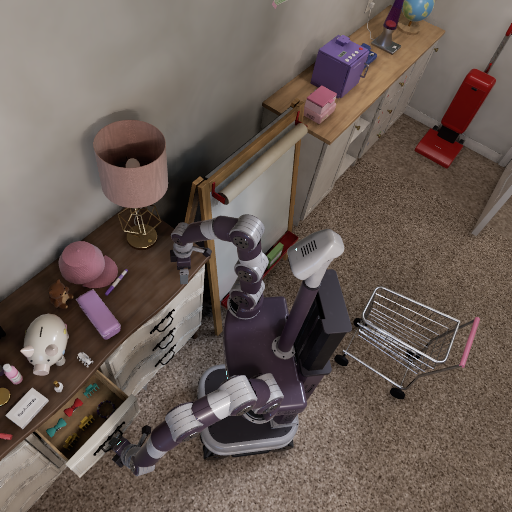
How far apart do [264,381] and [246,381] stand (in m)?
0.120

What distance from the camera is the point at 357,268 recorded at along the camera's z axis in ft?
9.810

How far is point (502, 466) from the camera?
7.845ft

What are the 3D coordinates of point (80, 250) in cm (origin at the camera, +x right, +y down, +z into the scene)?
(-66.3, -2.1, 175.1)

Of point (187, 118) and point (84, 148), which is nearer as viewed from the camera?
point (84, 148)

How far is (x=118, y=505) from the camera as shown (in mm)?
2080

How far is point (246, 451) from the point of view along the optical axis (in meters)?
2.117

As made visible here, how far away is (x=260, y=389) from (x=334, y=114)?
1772 mm

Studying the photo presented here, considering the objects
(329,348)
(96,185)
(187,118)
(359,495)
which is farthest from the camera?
(359,495)

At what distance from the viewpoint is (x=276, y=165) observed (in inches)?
86.47

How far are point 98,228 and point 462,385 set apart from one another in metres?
2.125

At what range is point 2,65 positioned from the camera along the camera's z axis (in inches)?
47.61

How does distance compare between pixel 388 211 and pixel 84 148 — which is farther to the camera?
pixel 388 211

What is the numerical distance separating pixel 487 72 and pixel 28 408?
347.9cm

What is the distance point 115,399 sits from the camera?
174.5cm

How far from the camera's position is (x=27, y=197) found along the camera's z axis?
1545 mm

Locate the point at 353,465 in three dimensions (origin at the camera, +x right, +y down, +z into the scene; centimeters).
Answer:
(48.4, 104.1, 230.2)

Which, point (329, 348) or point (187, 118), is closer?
point (329, 348)

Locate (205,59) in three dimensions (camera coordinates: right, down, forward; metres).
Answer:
(-0.210, -0.817, 1.927)

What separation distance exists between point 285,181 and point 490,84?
188.7 centimetres

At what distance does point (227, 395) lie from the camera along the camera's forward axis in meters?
1.289

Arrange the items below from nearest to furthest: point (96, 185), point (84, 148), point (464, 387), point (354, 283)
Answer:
point (84, 148)
point (96, 185)
point (464, 387)
point (354, 283)

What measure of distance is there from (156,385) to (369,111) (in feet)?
7.273
